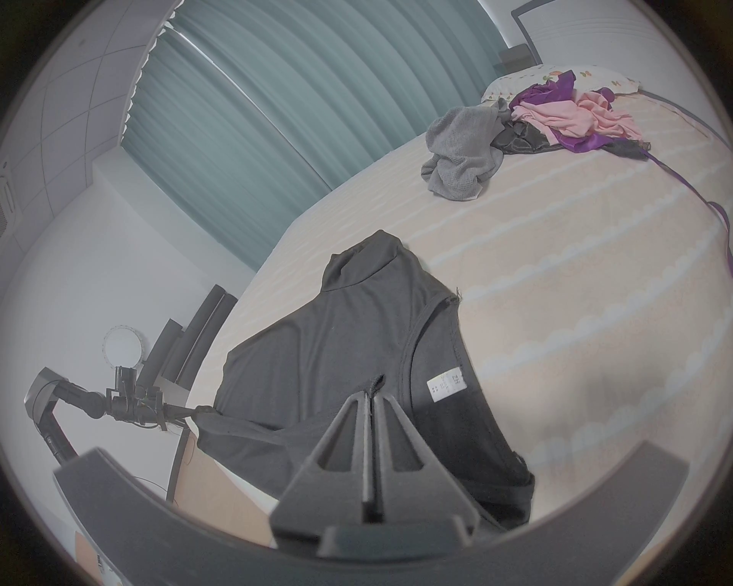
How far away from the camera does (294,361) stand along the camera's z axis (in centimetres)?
30.2

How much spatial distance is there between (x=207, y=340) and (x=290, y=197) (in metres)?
1.681

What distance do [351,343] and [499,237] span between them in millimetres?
230

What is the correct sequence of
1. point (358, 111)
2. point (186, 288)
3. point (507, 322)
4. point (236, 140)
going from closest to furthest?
point (507, 322), point (358, 111), point (236, 140), point (186, 288)

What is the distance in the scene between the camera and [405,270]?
26.2 cm

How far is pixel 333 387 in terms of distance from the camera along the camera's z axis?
0.222 m

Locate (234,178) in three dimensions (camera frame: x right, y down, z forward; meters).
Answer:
(-1.250, -1.083, 1.503)

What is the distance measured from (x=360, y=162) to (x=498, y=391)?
162.8 centimetres

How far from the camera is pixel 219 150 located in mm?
1276

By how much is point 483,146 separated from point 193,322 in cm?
251.1

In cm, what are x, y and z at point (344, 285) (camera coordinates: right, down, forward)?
(-3.7, -1.2, 34.2)

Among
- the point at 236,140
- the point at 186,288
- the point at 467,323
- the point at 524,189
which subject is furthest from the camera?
the point at 186,288

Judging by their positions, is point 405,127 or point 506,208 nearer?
point 506,208

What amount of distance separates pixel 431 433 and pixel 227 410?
0.444 m

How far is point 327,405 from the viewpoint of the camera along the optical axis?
210 mm

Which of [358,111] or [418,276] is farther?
[358,111]

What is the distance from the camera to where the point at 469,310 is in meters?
0.186

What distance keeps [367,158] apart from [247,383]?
5.113 feet

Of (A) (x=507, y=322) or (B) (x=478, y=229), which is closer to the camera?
(A) (x=507, y=322)

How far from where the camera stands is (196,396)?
547 millimetres

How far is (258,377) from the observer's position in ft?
1.124

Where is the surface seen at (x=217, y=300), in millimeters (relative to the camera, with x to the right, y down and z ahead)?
(-1699, 84, 1927)

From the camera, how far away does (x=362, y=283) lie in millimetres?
315
